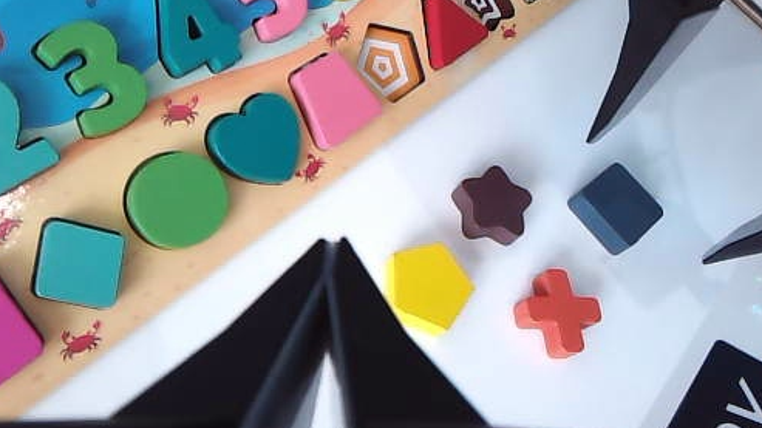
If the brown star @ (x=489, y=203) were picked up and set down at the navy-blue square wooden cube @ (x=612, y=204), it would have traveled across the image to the right.
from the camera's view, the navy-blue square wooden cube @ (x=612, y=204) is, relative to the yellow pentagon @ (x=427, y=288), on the right.
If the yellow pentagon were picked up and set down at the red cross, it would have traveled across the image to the right.
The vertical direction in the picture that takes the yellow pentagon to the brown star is up.
